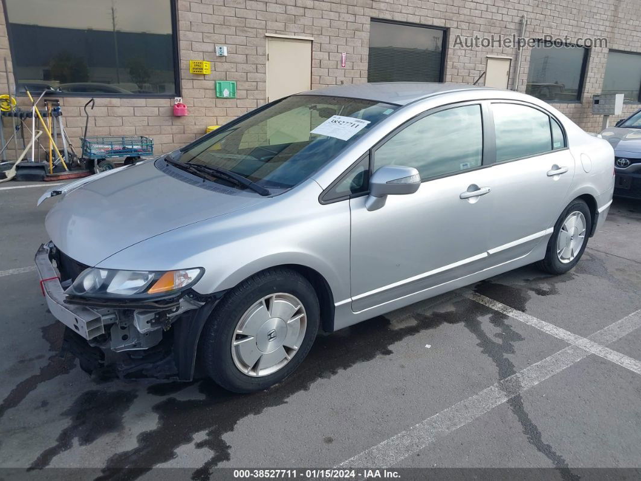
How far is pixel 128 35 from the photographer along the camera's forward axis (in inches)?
351

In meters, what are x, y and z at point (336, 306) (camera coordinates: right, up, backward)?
(0.09, -0.39, -2.99)

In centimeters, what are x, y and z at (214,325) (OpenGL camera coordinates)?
(-53, -42, -254)

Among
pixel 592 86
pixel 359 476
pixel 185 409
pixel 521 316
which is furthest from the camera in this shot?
pixel 592 86

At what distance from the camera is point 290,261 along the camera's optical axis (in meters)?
2.68

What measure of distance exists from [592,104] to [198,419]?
1769 centimetres

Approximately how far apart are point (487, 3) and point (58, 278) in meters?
13.7

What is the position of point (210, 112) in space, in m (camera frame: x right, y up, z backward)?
(-2.13, 2.48, -9.87)

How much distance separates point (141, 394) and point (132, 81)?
25.0ft

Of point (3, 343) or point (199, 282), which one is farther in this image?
point (3, 343)

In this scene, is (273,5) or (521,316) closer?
(521,316)

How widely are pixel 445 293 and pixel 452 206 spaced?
1.14 meters

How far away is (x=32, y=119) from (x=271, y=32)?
4655 mm

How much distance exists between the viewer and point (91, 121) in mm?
8726

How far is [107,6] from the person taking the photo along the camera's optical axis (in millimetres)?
8664

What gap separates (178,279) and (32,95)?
7580 mm

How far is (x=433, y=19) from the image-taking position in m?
12.4

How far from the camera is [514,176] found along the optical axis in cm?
374

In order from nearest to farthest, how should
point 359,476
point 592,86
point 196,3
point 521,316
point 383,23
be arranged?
point 359,476, point 521,316, point 196,3, point 383,23, point 592,86

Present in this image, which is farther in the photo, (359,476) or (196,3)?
(196,3)

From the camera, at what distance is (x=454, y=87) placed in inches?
150

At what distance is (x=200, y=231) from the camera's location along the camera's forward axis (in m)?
2.53

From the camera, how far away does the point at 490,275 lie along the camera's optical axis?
154 inches
